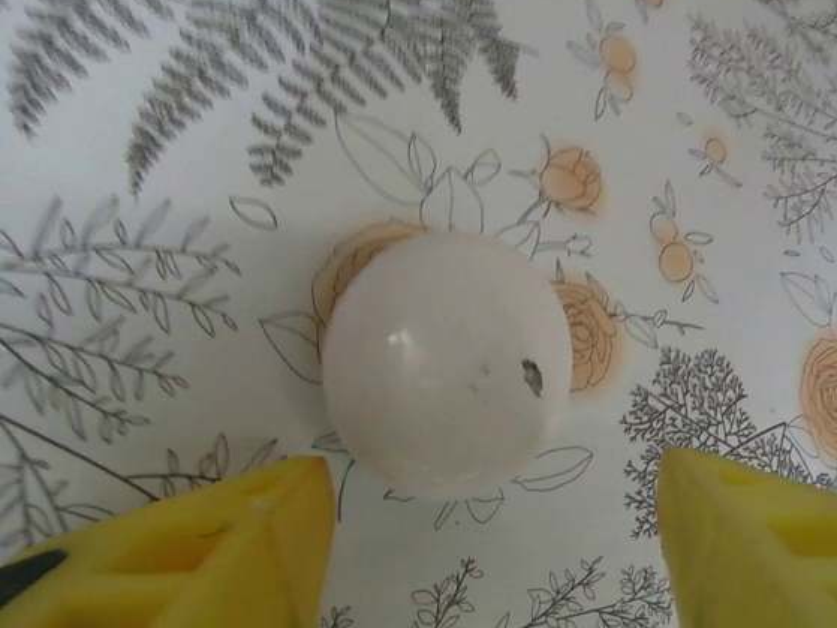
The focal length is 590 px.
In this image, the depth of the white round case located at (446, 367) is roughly 10cm.
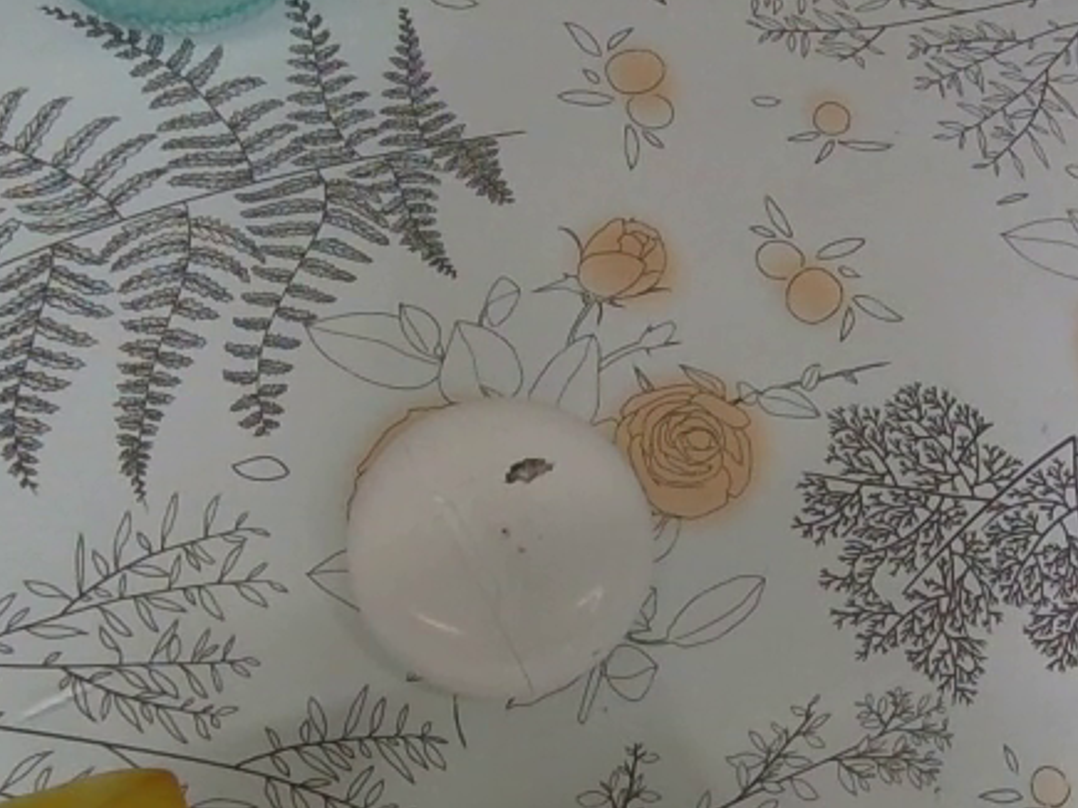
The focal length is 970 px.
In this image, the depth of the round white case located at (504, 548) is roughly 15cm.
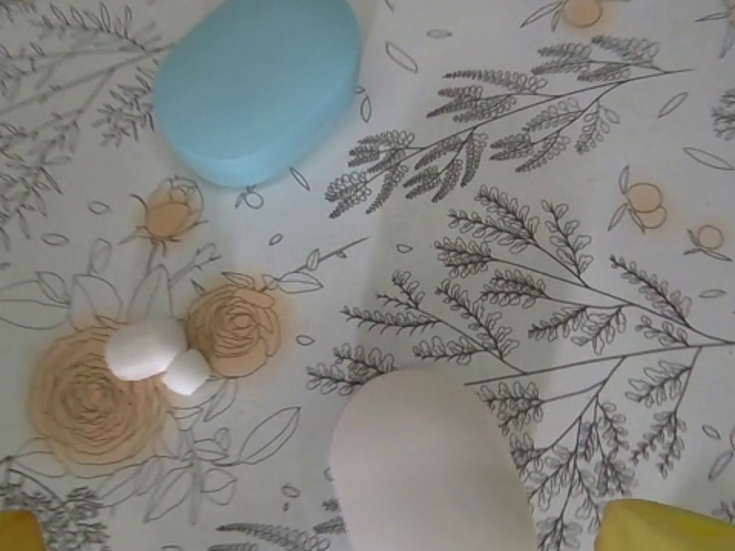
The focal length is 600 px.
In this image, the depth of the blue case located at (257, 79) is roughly 15cm.
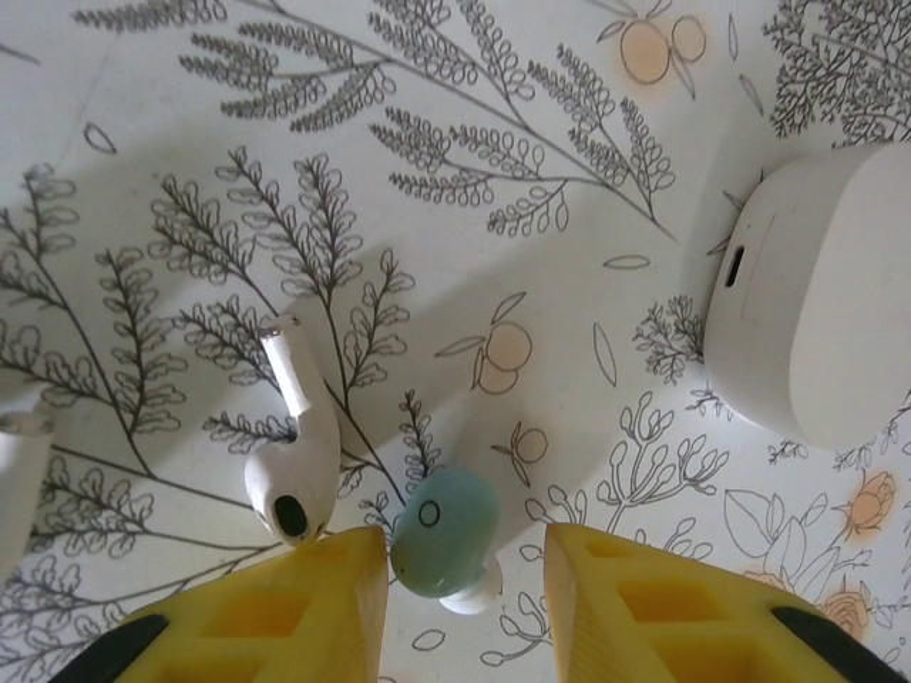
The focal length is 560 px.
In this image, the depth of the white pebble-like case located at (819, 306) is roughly 10cm.
